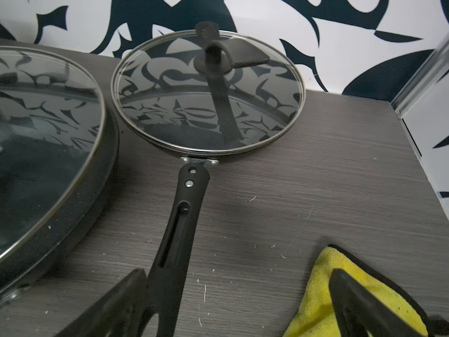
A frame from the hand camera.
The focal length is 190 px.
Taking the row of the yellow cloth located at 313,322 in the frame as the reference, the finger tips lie above it.
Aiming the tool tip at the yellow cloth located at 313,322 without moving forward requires 2.9 in to the right and 5.7 in down.
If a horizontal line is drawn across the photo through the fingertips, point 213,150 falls above it.
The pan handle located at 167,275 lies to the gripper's left.
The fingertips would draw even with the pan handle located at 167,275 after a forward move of 1.0 in.
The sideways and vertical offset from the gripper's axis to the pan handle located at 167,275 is 2.3 in to the left and 1.4 in down.
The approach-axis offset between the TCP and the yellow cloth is 2.2 in.
